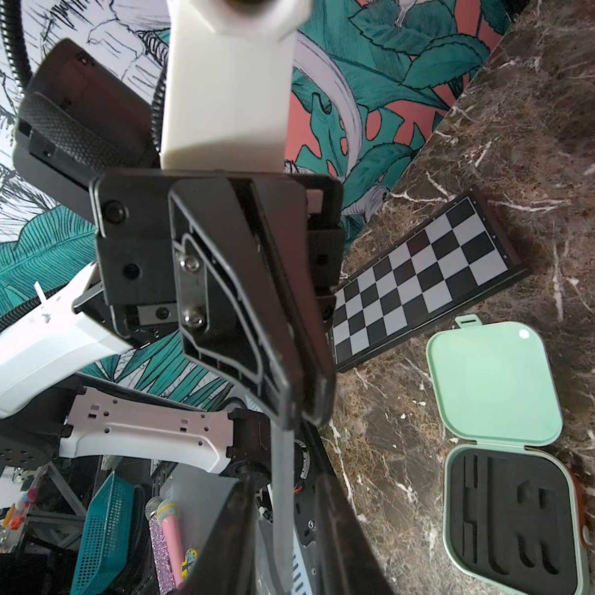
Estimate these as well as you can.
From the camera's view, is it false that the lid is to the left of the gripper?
yes
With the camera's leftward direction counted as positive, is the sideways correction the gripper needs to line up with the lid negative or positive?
negative
